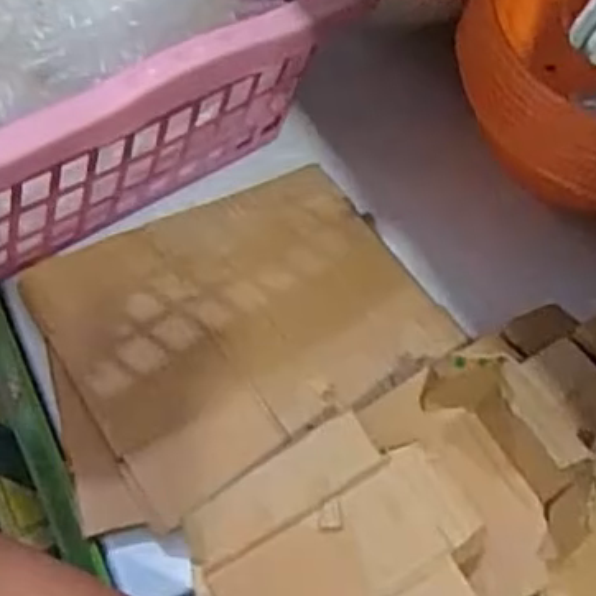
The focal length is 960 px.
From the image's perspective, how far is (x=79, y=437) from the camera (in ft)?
1.551

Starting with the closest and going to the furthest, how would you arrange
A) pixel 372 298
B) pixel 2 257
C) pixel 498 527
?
pixel 498 527 → pixel 2 257 → pixel 372 298

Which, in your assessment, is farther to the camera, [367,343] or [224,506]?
[367,343]

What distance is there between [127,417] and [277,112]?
224 mm

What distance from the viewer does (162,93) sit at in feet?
1.446

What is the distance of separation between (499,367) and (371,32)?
308 mm

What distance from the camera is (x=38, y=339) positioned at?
1.640 ft

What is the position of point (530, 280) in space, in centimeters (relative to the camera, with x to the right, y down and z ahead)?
(14.6, -1.2, 63.7)

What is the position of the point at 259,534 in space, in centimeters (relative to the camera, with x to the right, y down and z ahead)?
(-1.8, 10.5, 44.1)

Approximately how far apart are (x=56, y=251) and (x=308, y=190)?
158 mm

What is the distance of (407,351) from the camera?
537 millimetres

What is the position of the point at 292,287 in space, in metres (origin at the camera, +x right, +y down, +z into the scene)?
(-0.004, -0.006, 0.539)

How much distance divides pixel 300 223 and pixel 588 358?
17.4cm

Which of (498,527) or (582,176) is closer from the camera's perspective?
(498,527)

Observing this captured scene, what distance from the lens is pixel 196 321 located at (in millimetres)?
510

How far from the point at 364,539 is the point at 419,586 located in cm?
2.9

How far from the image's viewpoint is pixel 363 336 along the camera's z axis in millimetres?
534

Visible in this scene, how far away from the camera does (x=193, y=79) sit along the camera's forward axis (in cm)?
45.2

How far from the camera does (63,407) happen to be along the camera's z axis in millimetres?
480

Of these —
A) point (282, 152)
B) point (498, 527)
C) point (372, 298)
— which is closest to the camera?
point (498, 527)

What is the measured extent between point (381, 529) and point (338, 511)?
0.020m

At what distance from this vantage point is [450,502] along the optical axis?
432 millimetres
